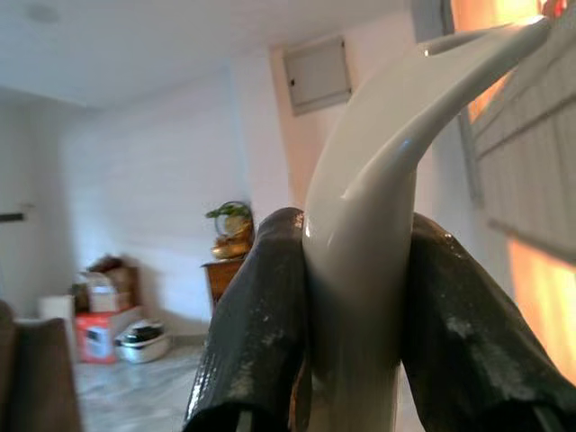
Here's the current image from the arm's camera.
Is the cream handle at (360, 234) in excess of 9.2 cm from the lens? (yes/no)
no
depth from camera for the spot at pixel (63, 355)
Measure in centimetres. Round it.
85 cm
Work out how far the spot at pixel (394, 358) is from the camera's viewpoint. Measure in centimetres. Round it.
7 cm
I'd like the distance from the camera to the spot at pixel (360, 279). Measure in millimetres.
66 mm
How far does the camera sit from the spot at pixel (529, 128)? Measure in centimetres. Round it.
108 cm
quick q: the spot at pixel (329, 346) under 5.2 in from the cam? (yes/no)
yes
